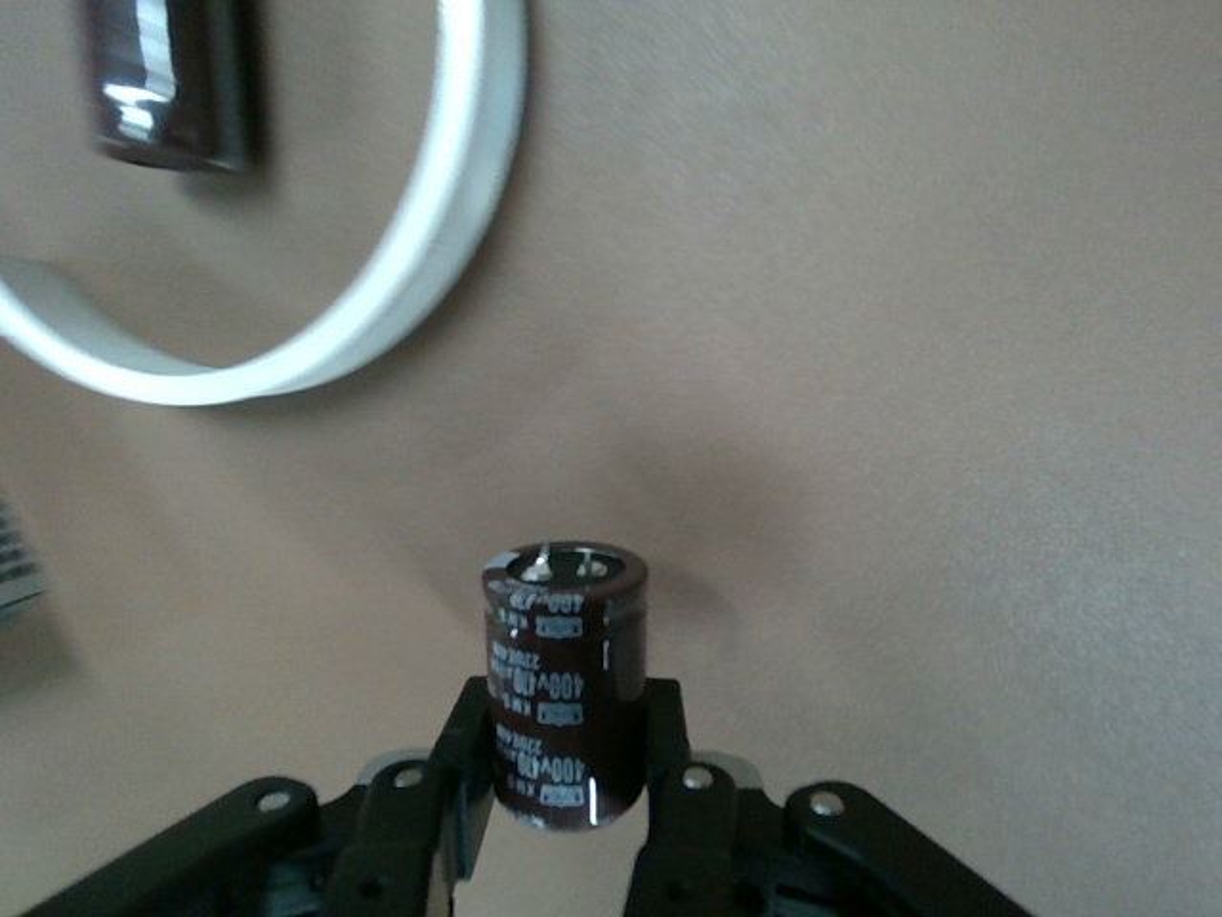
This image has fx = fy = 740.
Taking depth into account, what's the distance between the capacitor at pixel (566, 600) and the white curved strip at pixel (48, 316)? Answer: 16.4 cm.
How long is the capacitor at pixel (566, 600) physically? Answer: 4.9 cm.
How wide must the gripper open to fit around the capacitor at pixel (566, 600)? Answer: 2.7 cm.
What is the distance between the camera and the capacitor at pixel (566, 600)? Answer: 11.9 cm.
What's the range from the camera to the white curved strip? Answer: 18.7 cm.
